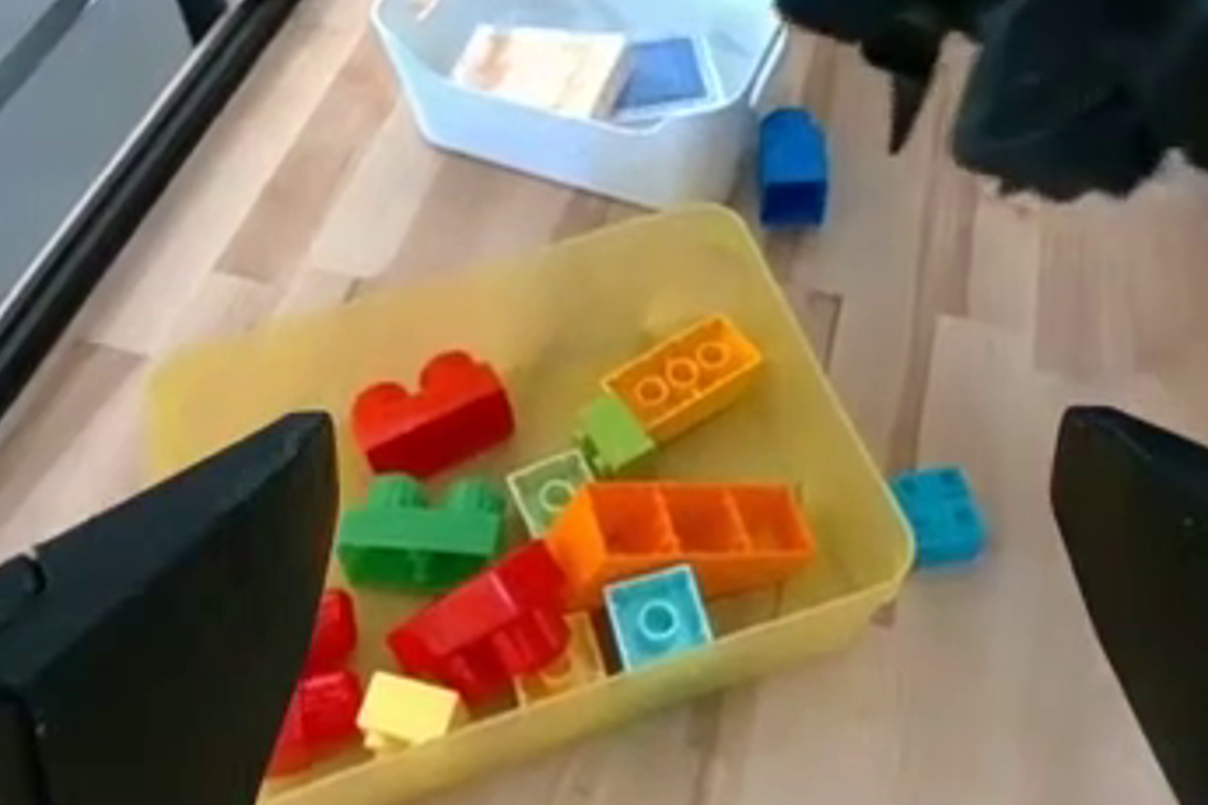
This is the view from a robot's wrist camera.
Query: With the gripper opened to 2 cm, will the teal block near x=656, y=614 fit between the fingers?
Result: no
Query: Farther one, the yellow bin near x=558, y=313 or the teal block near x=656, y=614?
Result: the yellow bin
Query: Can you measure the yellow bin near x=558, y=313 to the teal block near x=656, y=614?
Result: 15.6 cm
